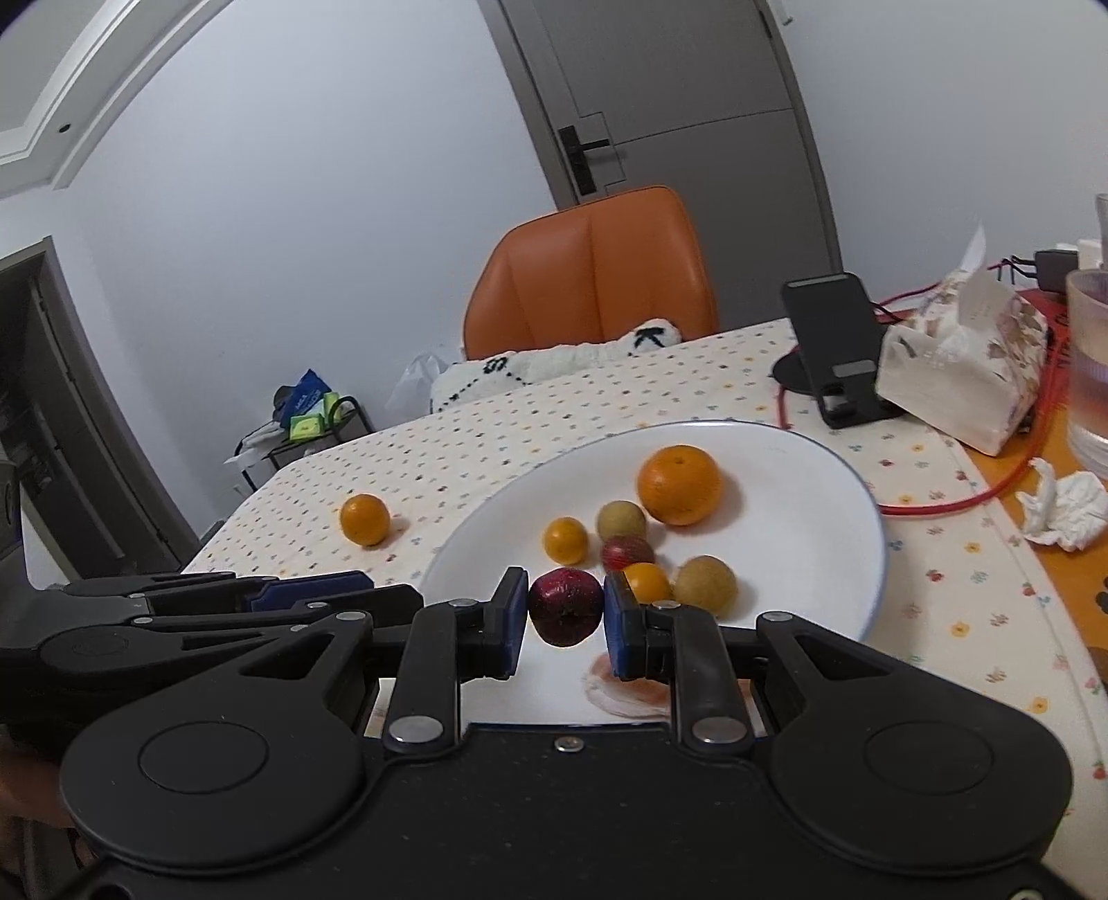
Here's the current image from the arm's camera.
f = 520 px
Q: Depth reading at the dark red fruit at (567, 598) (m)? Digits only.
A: 0.12
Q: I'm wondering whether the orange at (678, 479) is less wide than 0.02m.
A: no
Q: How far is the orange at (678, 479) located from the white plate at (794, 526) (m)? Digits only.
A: 0.06
